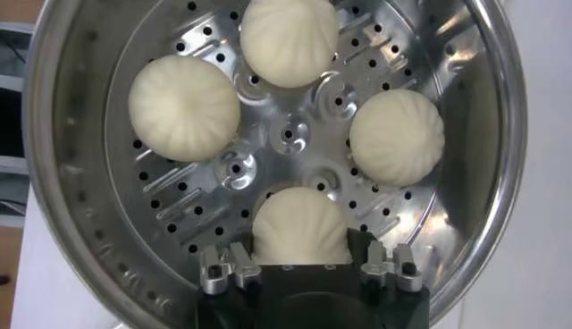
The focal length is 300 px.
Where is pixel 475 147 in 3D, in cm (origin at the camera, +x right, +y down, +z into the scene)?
(13.5, -1.6, 21.1)

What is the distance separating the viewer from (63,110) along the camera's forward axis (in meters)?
0.172

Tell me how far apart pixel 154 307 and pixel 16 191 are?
0.933 meters

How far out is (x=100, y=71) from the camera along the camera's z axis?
0.202 metres

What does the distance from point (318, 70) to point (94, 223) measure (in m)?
0.183

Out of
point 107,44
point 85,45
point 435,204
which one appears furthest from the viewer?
point 435,204

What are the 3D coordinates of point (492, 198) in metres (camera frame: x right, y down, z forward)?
(0.135, 0.019, 0.192)

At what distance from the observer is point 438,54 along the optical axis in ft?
0.773

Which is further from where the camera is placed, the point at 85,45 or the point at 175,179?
the point at 175,179

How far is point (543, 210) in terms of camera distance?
0.402 meters

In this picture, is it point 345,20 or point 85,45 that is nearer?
point 85,45

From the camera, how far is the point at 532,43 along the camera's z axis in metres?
0.386

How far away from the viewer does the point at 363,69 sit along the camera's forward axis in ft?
0.818

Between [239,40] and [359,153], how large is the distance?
0.131 m

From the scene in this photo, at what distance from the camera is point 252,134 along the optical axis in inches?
9.41

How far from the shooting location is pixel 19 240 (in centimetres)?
101.8

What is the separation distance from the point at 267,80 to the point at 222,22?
61 mm

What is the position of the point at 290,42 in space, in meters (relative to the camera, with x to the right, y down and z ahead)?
(0.001, -0.088, 0.203)

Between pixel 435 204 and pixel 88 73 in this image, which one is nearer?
pixel 88 73

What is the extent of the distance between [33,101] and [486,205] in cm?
27.7

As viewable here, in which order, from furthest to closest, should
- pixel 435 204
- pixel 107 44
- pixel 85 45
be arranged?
pixel 435 204 → pixel 107 44 → pixel 85 45

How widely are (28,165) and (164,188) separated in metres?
0.089

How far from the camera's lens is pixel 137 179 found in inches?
8.91
